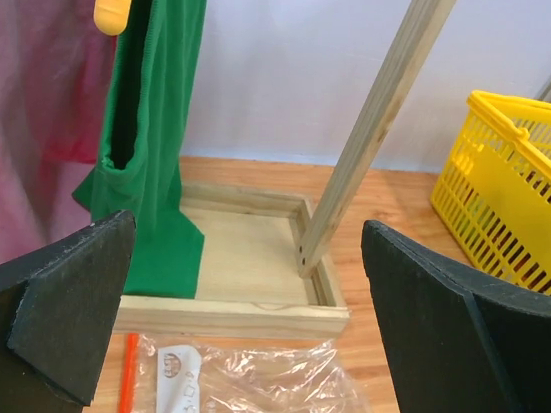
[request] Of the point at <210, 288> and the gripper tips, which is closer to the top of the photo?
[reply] The gripper tips
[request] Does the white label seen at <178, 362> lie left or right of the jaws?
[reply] Left
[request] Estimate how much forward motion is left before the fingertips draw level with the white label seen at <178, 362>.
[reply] 3.6 cm
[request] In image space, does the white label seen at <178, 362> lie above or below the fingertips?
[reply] Below
